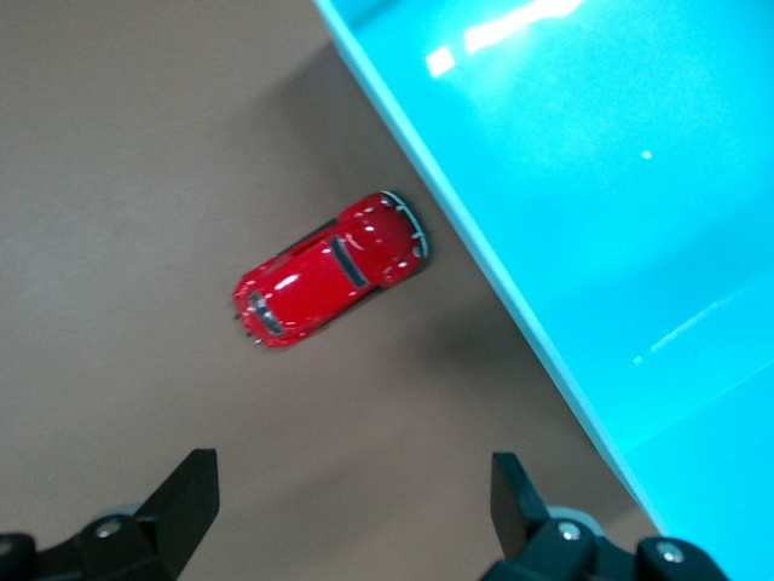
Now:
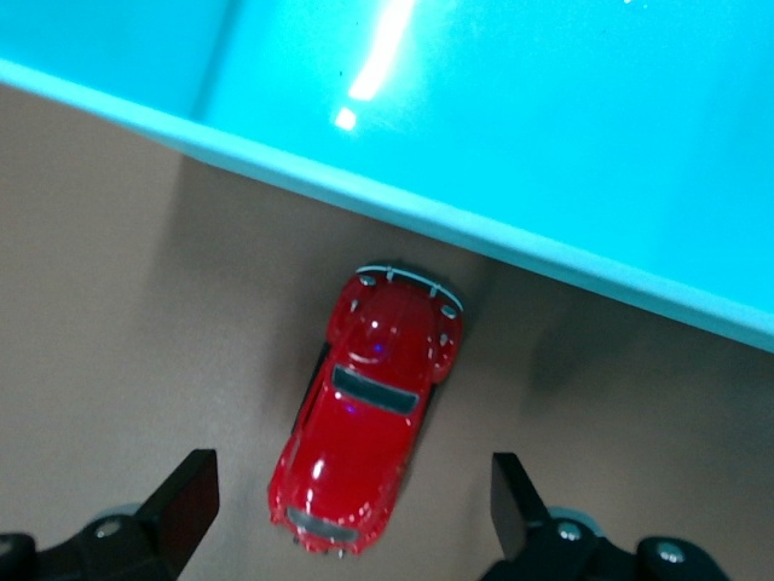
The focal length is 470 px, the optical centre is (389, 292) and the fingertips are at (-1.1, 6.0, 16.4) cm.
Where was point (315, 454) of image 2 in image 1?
[291, 273]
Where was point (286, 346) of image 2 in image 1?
[309, 203]
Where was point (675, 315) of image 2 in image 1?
[535, 350]
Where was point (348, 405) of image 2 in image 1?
[329, 260]
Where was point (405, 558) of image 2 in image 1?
[289, 372]
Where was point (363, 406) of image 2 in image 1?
[336, 266]
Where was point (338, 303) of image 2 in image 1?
[359, 201]
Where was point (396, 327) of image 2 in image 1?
[382, 239]
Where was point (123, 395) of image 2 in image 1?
[189, 158]
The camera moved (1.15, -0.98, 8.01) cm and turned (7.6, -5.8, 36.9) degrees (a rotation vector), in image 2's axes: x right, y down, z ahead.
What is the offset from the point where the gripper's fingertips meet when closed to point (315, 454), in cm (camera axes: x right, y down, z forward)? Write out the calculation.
In image 1: (291, 273)
Lens distortion: small
Corrected for the turn = (291, 273) rotated by (-7.6, 5.8, -36.9) degrees = (363, 379)
Shift in y = 379 - 454 = -75 px
Pixels from centre = 379 - 292 = 87 px
Depth = (focal length * move down - pixels from centre * move ahead) / shift = (470 * (-0.98) - 87 * 8.01) / (-75) = (-460.6 - 696.87) / (-75) = -1157.47 / (-75) = 15.4 cm
Right of the camera = (x - centre x) * depth / focal length = (315 - 389) * 15.4 / 470 = -2.4 cm
Down from the camera = (y - centre y) * depth / focal length = (454 - 292) * 15.4 / 470 = 5.3 cm
Offset = (right, down, depth) - fingertips = (-2.4, 5.3, 15.4) - (-1.1, 6.0, 16.4) = (-1.3, -0.7, -1.0) cm
Between the fingers? yes
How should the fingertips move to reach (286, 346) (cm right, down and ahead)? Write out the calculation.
In image 1: (309, 203)
Lens distortion: small
Corrected for the turn = (309, 203) rotated by (-7.6, 5.8, -36.9) degrees = (338, 312)
Shift in x = 338 - 286 = 52 px
Pixels from centre = 338 - 389 = -51 px
Depth = (focal length * move right - pixels from centre * move ahead) / shift = (470 * 1.15 - (-51) * 8.01) / 52 = (540.5 - (-408.51)) / 52 = 949.01 / 52 = 18.3 cm
Right of the camera = (x - centre x) * depth / focal length = (286 - 389) * 18.3 / 470 = -4.0 cm
Down from the camera = (y - centre y) * depth / focal length = (346 - 292) * 18.3 / 470 = 2.1 cm
Offset = (right, down, depth) - fingertips = (-4.0, 2.1, 18.3) - (-1.1, 6.0, 16.4) = (-2.9, -3.9, 1.9) cm
Between the fingers? no
